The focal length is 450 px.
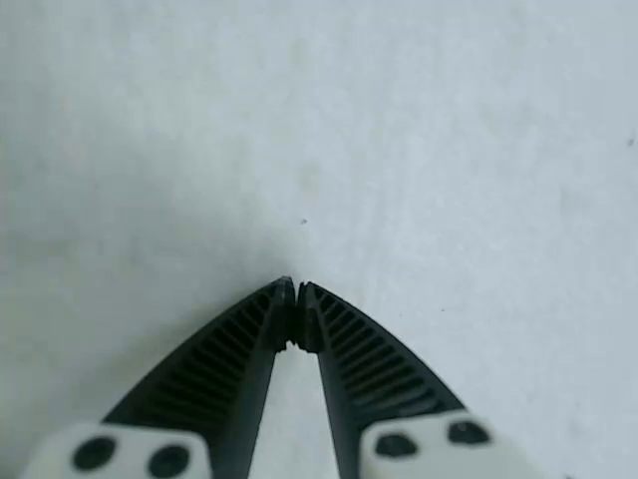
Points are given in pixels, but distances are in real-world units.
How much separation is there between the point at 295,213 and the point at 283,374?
2.22 inches

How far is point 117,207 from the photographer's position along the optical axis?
13.2 cm

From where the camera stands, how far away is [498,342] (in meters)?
0.18

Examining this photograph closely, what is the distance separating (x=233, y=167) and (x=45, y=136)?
0.05m

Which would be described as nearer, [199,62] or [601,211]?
[199,62]

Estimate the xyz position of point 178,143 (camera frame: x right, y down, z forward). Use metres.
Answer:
(-0.045, -0.029, 0.136)

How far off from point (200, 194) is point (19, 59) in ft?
0.19

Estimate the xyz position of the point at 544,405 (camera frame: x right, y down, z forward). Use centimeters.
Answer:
(9.4, 7.2, 19.7)

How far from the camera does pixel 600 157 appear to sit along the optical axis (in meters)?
0.19

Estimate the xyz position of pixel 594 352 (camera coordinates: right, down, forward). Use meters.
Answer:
(0.120, 0.051, 0.203)

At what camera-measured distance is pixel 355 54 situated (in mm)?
151

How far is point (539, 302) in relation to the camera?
7.45 inches

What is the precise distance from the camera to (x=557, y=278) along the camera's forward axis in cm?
19.1

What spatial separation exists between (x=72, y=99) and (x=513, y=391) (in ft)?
0.63

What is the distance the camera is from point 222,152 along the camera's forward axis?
0.14 metres

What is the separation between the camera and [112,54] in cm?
12.8

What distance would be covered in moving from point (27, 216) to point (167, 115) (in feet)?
0.16

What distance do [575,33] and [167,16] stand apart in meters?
0.15

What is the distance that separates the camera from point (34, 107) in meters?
0.12
